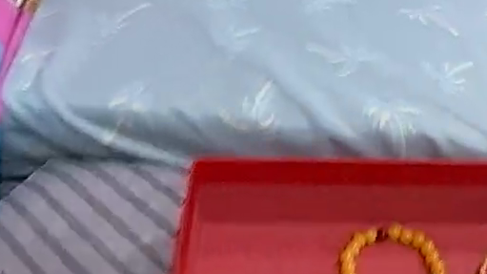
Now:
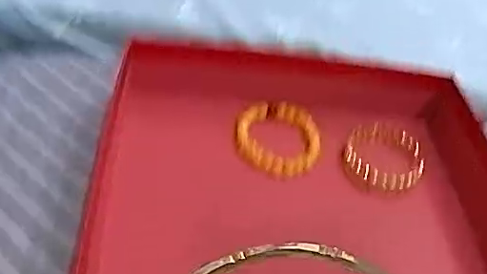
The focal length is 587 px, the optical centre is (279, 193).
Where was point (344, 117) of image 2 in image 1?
[472, 235]
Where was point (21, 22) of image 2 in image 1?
[62, 128]
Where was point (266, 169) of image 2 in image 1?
out of view
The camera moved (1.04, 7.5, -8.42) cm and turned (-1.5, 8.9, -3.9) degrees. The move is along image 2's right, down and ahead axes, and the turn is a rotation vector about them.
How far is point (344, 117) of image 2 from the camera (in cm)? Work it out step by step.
Match in image 1: (472, 235)
Lens distortion: too large to triangulate
Estimated depth ≈ 43.3 cm
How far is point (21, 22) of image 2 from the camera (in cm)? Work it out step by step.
Match in image 1: (62, 128)
Lens distortion: too large to triangulate
Estimated depth ≈ 42.9 cm
